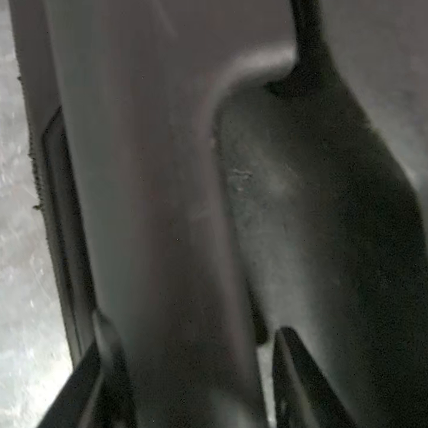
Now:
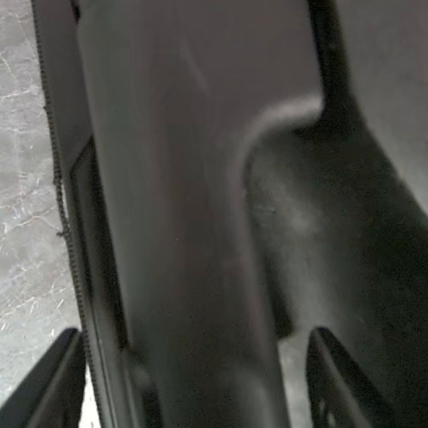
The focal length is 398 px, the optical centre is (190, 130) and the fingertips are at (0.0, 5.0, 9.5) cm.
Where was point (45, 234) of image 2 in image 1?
[26, 204]
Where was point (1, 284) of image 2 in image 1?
out of view
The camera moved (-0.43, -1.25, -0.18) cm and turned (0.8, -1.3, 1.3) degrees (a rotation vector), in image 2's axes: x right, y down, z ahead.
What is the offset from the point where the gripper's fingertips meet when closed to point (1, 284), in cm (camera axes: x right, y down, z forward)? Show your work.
Same point in image 1: out of view, so can't triangulate
Depth by eye ≈ 23.6 cm
Right of the camera ≈ -11.2 cm
Down from the camera ≈ 8.6 cm
From the fingertips = (right, down, depth) - fingertips = (-11.2, 8.6, 23.6) - (0.0, 5.0, 9.5) = (-11.2, 3.6, 14.1) cm
Between the fingers? no
